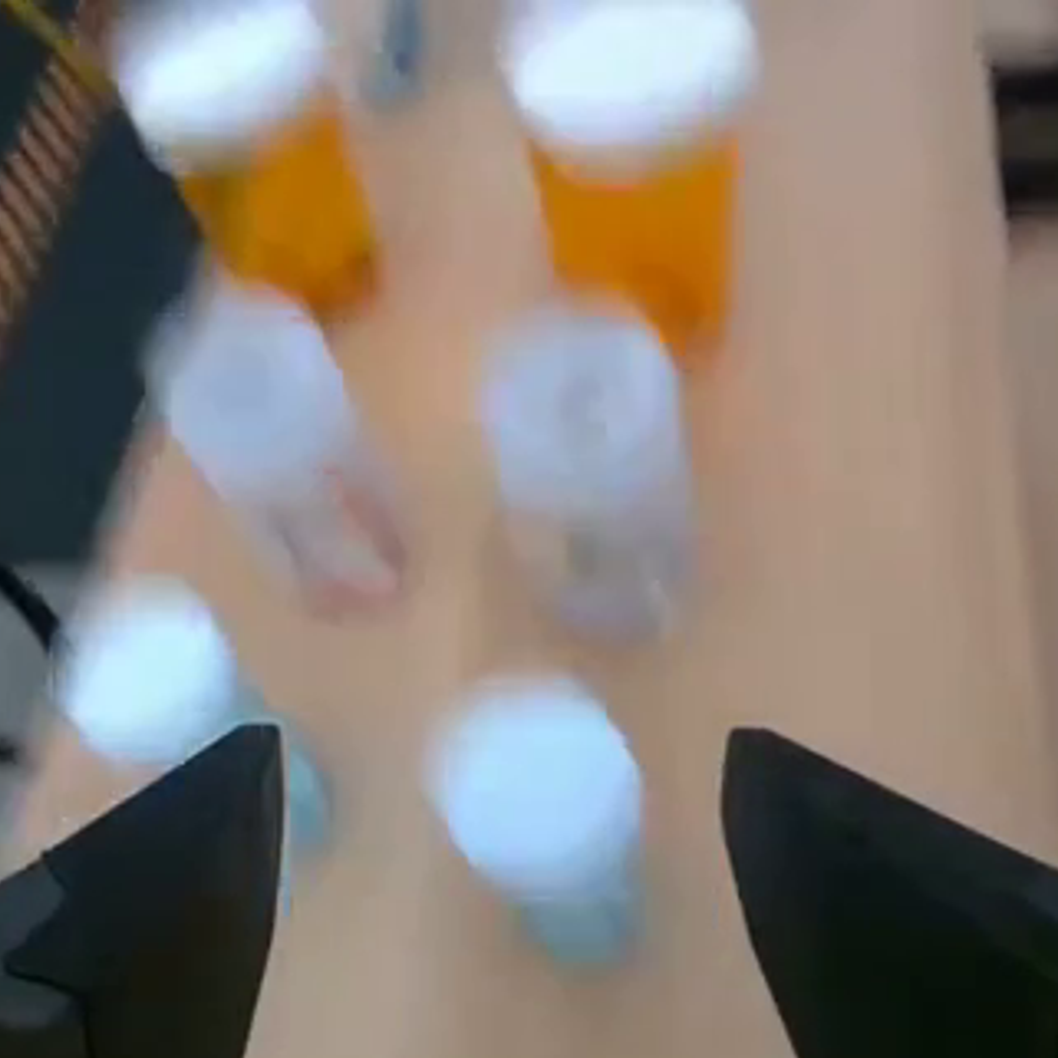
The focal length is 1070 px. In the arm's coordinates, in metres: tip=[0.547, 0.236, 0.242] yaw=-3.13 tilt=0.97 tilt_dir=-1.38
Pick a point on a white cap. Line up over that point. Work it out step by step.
White cap: pixel (538, 789)
Where the gripper would land: (544, 888)
Gap right in the picture ≈ 0.001 m
Gap up in the picture ≈ 0.012 m
Picture right, in the arm's axes = (cos(yaw), sin(yaw)) = (cos(-3.13), sin(-3.13)) = (-1.000, -0.012)
Picture up, in the arm's axes = (-sin(yaw), cos(yaw)) = (0.012, -1.000)
Move = gap right × picture right + gap up × picture up = 0.001 × (-1.000, -0.012) + 0.012 × (0.012, -1.000) = (-0.001, -0.012) m
Target = tip + move = (0.547, 0.236) + (-0.001, -0.012) = (0.546, 0.224) m
Distance to move = √((-0.001)² + (-0.012)²) = 0.012 m
Lined up before the move (within 0.02 m)? 0.012 < 0.02, so yes
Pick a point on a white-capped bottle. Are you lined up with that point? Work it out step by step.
White-capped bottle: pixel (581, 383)
Where the gripper would land: (544, 888)
Gap right in the picture ≈ 0.013 m
Gap up in the picture ≈ 0.077 m
Picture right, in the arm's axes = (cos(yaw), sin(yaw)) = (cos(-3.13), sin(-3.13)) = (-1.000, -0.012)
Picture up, in the arm's axes = (-sin(yaw), cos(yaw)) = (0.012, -1.000)
Move = gap right × picture right + gap up × picture up = 0.013 × (-1.000, -0.012) + 0.077 × (0.012, -1.000) = (-0.012, -0.077) m
Target = tip + move = (0.547, 0.236) + (-0.012, -0.077) = (0.535, 0.159) m
Distance to move = √((-0.012)² + (-0.077)²) = 0.078 m
Lined up (within 0.02 m)? 0.078 ≥ 0.02, so no
